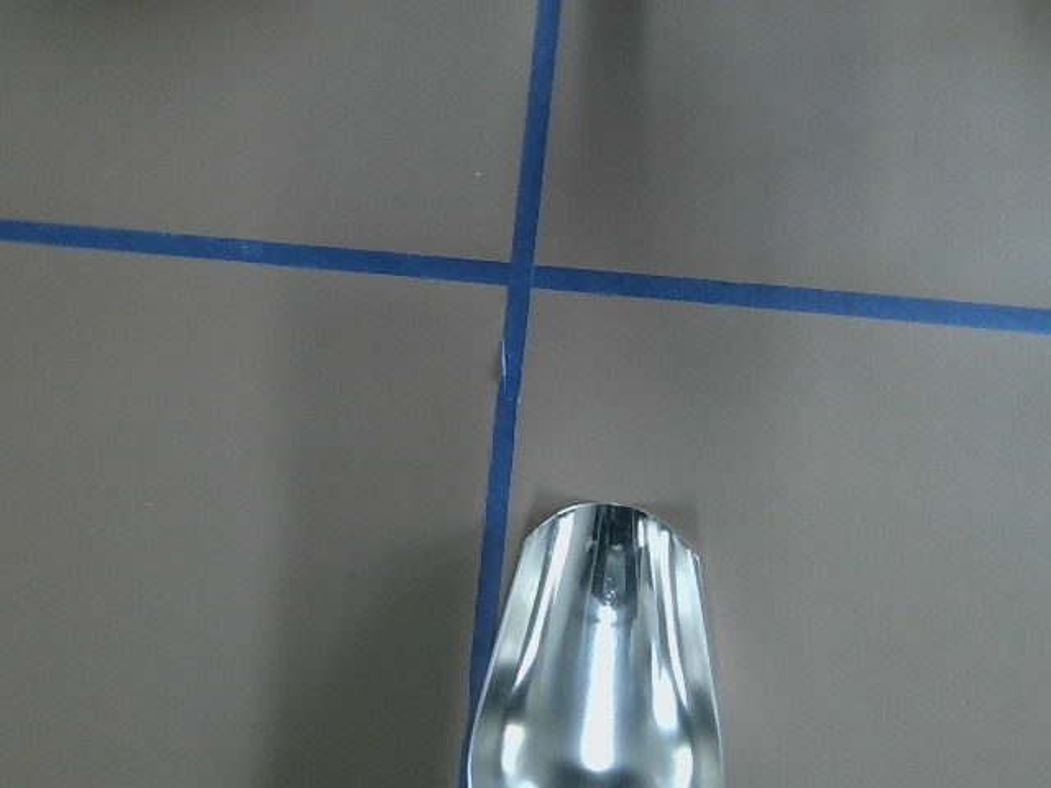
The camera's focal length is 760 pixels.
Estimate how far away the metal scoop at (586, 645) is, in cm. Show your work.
Actual size: about 8.7 cm
Edges: (495, 645), (710, 645)
Size in the image = 710 - 495 = 215 px
Distance = focal length * actual size / size in the image = 760 * 8.7 / 215 = 30.8 cm
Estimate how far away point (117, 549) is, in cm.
34.4
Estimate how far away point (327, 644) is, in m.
0.337
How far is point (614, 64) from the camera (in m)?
0.319
